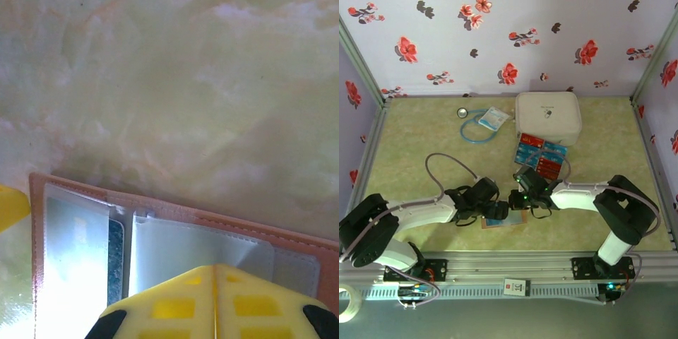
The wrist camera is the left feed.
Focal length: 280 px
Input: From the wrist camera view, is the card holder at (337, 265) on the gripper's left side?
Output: no
